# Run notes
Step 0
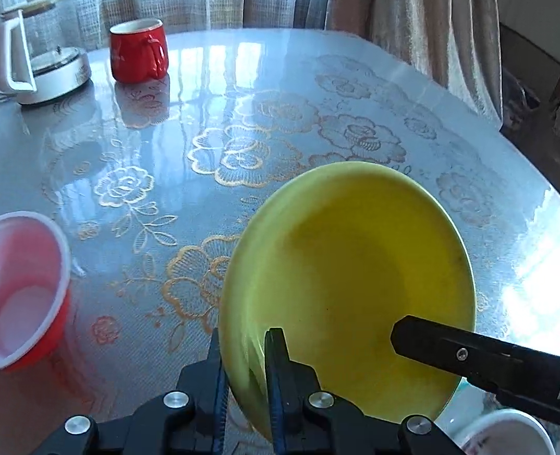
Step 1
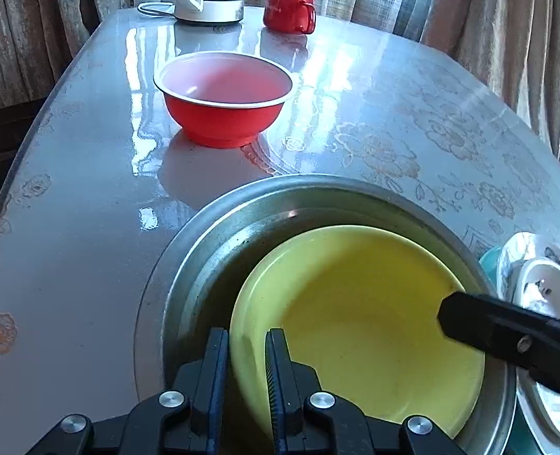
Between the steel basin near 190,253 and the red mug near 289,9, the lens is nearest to the steel basin.
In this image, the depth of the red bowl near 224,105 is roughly 0.204 metres.
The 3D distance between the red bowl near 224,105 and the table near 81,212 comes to 0.123 metres.
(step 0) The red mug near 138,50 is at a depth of 0.358 metres.
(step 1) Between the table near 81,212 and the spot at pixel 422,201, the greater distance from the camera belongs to the spot at pixel 422,201.
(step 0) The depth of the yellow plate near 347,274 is 0.146 metres.
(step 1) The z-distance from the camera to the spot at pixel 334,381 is 0.135 metres.
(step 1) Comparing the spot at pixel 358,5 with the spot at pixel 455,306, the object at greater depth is the spot at pixel 358,5.
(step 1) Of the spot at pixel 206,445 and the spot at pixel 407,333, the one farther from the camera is the spot at pixel 407,333.
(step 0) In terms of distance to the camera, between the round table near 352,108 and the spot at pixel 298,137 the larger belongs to the round table near 352,108.
